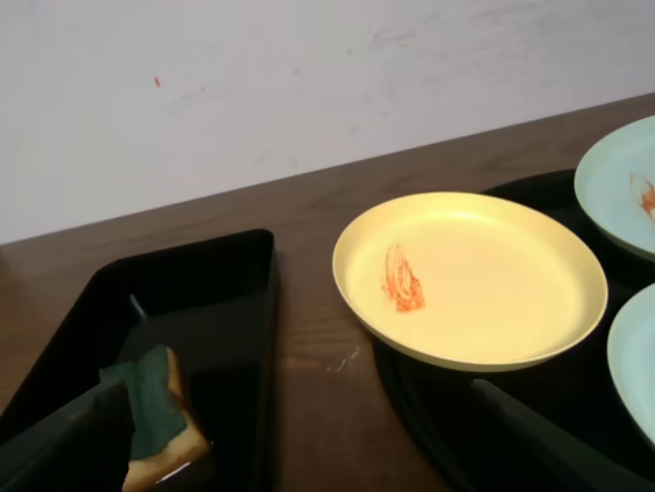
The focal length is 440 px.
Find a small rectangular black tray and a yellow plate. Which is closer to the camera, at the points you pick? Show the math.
Small rectangular black tray: at (184, 298), depth: about 44.7 cm
Yellow plate: at (472, 282), depth: about 33.2 cm
Comparison: 33.2 < 44.7
Answer: yellow plate
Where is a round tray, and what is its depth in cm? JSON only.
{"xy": [481, 459], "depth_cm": 8.5}
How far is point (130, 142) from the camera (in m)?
0.607
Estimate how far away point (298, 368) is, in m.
0.329
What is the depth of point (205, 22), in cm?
52.6
